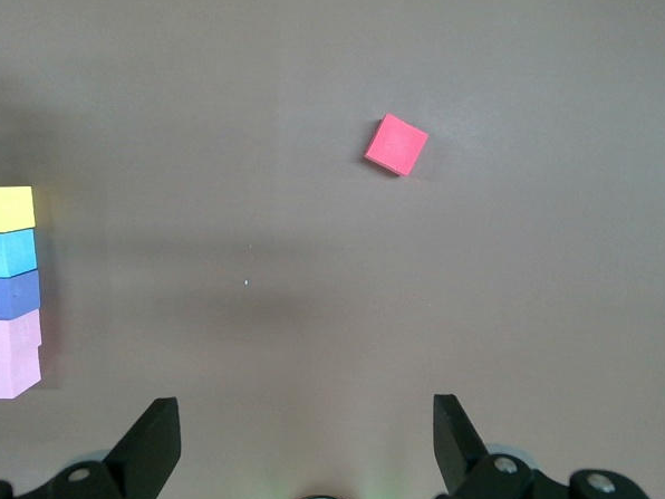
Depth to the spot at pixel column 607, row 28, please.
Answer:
22.7 inches
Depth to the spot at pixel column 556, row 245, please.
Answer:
24.8 inches
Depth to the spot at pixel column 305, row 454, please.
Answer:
27.3 inches
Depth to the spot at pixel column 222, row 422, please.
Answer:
27.1 inches
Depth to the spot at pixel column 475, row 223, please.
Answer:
24.7 inches
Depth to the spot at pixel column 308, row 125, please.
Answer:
23.9 inches
